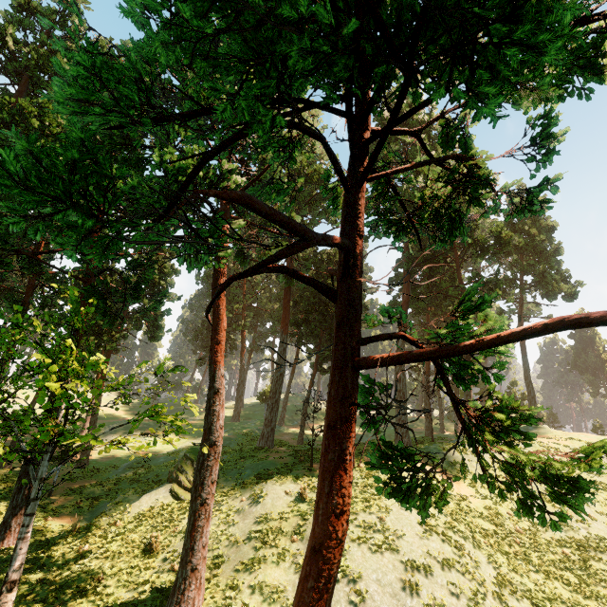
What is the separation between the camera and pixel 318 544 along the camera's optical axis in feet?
12.3

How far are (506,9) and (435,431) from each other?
53438 mm

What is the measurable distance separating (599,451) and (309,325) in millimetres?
33252

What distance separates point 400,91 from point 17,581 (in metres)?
17.1

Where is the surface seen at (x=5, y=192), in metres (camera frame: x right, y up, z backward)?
(-2.40, 0.90, -2.44)

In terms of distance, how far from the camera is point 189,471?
20.7 m

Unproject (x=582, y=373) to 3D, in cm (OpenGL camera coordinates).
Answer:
(5999, -1497, -6519)

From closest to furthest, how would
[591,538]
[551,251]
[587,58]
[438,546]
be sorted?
[587,58] → [438,546] → [591,538] → [551,251]

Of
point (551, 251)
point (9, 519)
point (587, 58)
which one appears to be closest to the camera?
point (587, 58)

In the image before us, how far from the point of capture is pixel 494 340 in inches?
105

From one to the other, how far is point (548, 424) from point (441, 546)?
69423 millimetres

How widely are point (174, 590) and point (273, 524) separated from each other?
525cm

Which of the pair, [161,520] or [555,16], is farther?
[161,520]

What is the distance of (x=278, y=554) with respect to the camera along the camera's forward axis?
13.5 metres

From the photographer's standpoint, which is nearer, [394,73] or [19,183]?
[19,183]

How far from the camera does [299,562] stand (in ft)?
43.1

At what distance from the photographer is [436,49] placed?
3424 millimetres

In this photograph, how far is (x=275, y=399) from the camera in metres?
28.6

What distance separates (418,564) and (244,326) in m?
40.9

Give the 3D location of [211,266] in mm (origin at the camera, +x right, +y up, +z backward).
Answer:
(-3709, 1502, -12172)

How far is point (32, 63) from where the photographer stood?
65.3 feet

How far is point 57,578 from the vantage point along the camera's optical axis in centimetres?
1305
